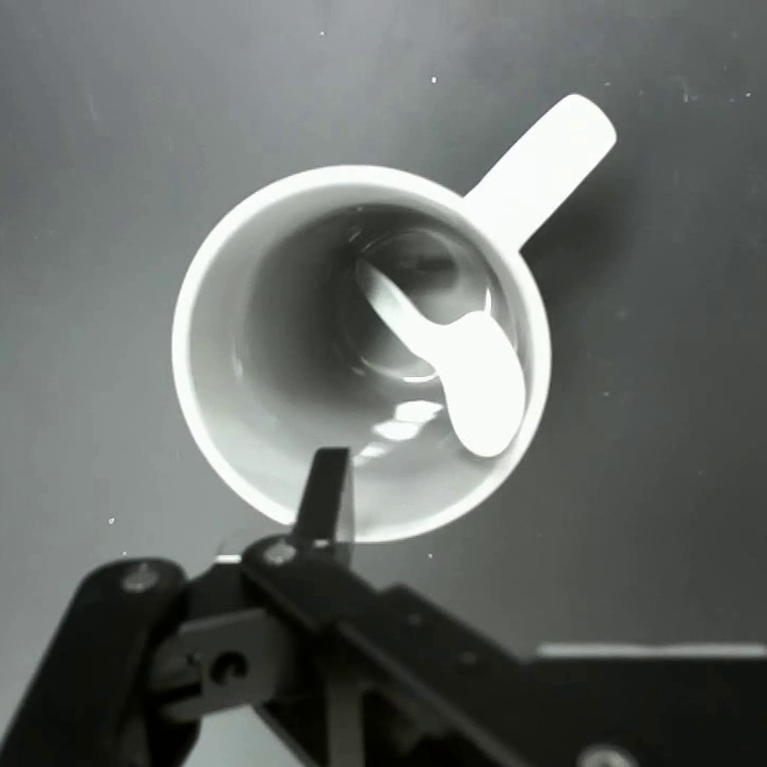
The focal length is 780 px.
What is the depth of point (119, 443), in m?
0.324
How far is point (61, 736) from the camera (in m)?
0.081
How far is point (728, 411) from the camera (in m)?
0.297
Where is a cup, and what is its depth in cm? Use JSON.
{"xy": [300, 379], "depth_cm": 24.4}
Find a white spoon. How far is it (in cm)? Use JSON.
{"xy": [466, 349], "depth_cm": 18.7}
